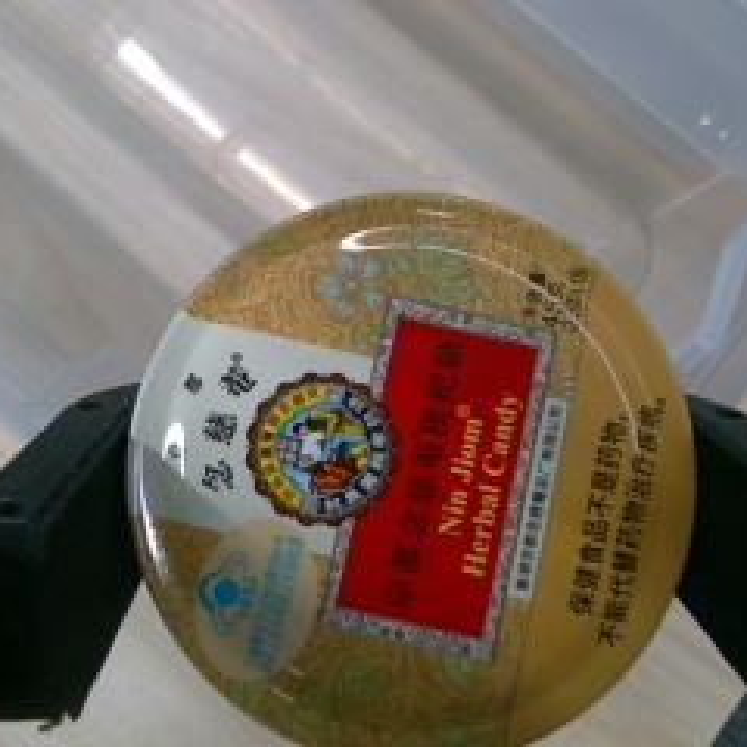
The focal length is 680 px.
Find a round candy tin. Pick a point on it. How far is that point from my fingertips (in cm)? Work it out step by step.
Where the fingertips would meet: at (382, 412), depth ~ 11.2 cm
Round candy tin: at (415, 471), depth ~ 7.9 cm
Forward = object depth - fingertip depth = 7.9 - 11.2 = -3.3 cm
Right of the fingertips ~ 0.1 cm
Down from the fingertips ~ 0.5 cm
Distance = sqrt(forward**2 + right**2 + down**2) = sqrt((-3.3)**2 + 0.1**2 + 0.5**2) = 3.3 cm
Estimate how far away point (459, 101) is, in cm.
25.0
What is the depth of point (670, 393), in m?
0.080
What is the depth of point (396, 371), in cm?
8.0
